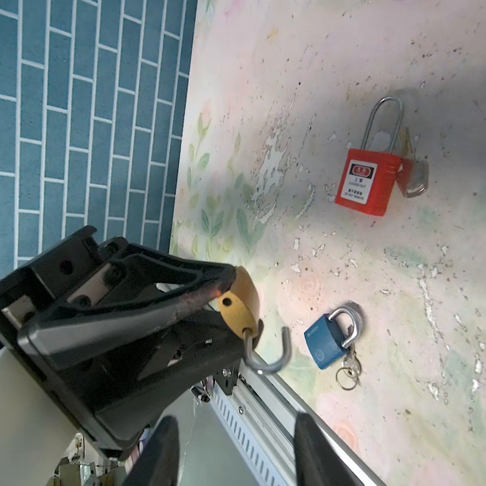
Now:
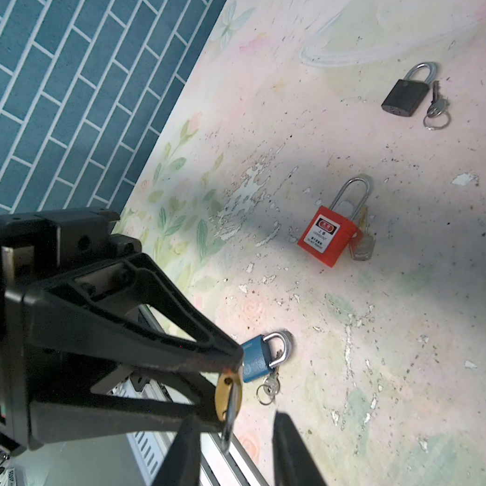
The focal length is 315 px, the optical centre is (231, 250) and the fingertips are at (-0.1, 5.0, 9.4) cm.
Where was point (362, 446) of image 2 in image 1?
[476, 420]
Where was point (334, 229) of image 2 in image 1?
[372, 171]
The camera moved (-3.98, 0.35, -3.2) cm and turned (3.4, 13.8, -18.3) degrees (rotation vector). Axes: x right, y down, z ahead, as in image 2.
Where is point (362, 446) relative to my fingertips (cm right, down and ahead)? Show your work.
In image 1: (476, 420)
Lens distortion: small, but non-square pixels can throw off triangulation
Estimated depth ≈ 25.1 cm
Right of the camera ≈ 10.4 cm
Down from the camera ≈ 14.6 cm
Offset = (right, down, depth) − fingertips = (10.4, 14.6, 25.1) − (-0.1, 5.0, 9.4) = (10.5, 9.6, 15.7) cm
Between the fingers? no
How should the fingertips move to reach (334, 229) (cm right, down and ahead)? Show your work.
In image 1: (372, 171)
Lens distortion: small
Corrected for the turn = (372, 171) rotated by (-3.4, -13.8, 18.3) degrees = (301, 228)
Disparity in x = 301 − 334 = -33 px
Pixels from centre = 301 − 231 = 70 px
Depth = (focal length × move right − pixels from centre × move ahead) / disparity = (315 × (-3.98) − 70 × (-3.2)) / (-33) = (-1253.7 − (-224)) / (-33) = -1029.7 / (-33) = 31.2 cm
Right of the camera ≈ 10.2 cm
Down from the camera ≈ -1.9 cm
Offset = (right, down, depth) − fingertips = (10.2, -1.9, 31.2) − (-0.1, 5.0, 9.4) = (10.3, -6.9, 21.8) cm
Between the fingers? no
